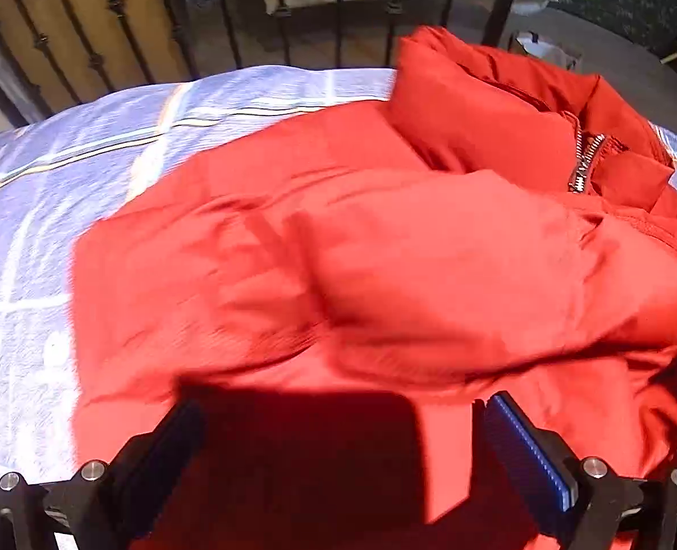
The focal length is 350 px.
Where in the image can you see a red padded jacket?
[403, 264]

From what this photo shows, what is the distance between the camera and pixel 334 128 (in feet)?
0.690

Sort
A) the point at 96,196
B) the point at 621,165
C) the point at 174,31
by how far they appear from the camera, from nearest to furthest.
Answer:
the point at 621,165
the point at 96,196
the point at 174,31

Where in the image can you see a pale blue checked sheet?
[3,230]

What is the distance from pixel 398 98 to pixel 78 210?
28.2cm

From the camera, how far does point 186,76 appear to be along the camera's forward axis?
2.226 ft

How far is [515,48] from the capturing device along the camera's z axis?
0.771 metres

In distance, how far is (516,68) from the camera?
0.725ft

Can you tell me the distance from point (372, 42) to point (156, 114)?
104.3cm

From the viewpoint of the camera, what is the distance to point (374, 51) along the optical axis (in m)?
1.024

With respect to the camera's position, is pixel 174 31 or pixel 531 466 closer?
pixel 531 466

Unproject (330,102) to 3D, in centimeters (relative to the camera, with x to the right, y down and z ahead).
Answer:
(-0.8, -15.1, 28.0)

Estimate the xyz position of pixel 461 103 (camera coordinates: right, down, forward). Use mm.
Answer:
(74, -106, 187)

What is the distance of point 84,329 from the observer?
14.6 cm

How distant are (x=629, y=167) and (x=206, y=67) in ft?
4.163

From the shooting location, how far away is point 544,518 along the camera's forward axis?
5.9cm

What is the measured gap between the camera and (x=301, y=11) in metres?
0.918

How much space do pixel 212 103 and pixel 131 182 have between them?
0.102 m

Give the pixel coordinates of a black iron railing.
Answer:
(118, 7)

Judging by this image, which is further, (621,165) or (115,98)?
(115,98)
